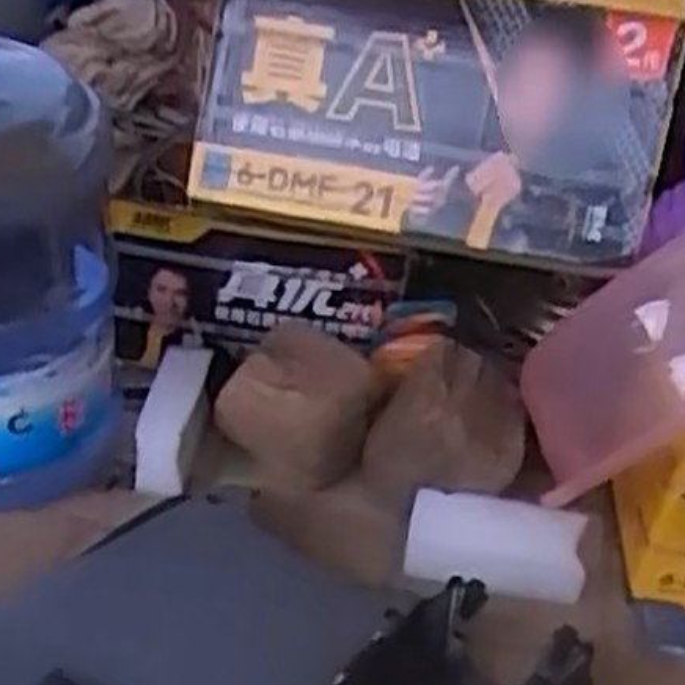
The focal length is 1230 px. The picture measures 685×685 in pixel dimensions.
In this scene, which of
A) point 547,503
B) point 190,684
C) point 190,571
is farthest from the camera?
point 547,503

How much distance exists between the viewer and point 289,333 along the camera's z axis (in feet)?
4.024

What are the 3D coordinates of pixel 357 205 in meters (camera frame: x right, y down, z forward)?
(0.012, -0.115, 1.062)

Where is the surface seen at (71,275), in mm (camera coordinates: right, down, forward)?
(-257, -63, 1169)

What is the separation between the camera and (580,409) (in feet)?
3.741

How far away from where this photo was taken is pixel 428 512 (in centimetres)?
114.7

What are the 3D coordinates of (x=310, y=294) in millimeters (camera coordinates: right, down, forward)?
(-34, -48, 1282)

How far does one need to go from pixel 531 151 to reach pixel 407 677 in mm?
464

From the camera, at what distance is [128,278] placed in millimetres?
1305

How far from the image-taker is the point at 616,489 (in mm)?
1066

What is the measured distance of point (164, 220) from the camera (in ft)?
4.133

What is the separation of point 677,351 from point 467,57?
297 millimetres

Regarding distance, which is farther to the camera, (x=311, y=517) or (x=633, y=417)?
(x=311, y=517)

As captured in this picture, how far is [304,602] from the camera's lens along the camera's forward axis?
99.2 cm

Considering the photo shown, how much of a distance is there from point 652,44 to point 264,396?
45.1 centimetres

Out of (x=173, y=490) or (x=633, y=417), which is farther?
(x=173, y=490)

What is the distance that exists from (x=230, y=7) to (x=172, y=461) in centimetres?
40.9

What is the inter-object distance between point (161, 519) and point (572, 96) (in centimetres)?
50.3

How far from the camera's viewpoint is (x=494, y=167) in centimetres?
104.4

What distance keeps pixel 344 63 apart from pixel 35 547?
51.0 centimetres

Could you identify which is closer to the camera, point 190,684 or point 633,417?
point 190,684

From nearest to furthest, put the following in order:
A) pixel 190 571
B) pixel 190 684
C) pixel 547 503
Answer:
pixel 190 684 < pixel 190 571 < pixel 547 503

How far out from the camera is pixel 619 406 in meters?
1.062
